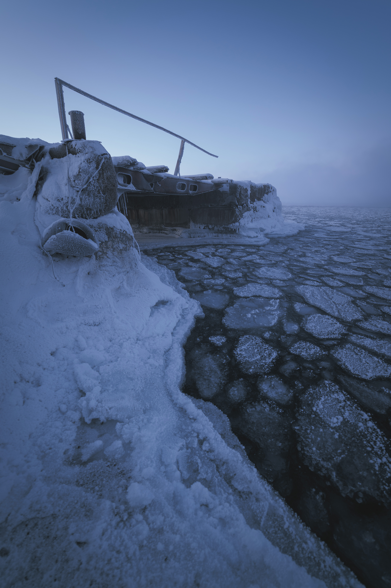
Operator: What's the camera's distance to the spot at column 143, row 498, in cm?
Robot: About 179.9 cm.
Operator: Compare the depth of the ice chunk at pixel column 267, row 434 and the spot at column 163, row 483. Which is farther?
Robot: The ice chunk at pixel column 267, row 434.
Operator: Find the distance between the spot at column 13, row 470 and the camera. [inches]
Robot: About 71.7 in.
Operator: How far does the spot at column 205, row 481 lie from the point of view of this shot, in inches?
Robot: About 75.3 in.
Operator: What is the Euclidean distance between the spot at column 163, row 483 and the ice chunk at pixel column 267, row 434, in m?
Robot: About 0.885 m.
